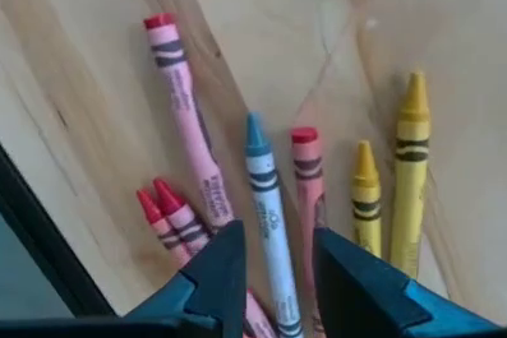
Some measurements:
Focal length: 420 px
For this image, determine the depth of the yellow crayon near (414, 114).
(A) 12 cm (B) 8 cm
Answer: (A) 12 cm
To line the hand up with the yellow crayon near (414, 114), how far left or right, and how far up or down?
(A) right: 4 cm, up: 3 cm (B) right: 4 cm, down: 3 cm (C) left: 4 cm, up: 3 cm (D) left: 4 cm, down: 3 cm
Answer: (A) right: 4 cm, up: 3 cm
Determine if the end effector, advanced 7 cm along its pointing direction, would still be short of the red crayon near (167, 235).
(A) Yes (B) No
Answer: (B) No
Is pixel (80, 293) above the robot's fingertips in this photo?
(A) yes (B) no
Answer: (B) no
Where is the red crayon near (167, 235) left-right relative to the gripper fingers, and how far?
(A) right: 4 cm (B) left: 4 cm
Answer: (B) left: 4 cm
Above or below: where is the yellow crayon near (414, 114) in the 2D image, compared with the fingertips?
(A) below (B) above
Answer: (B) above
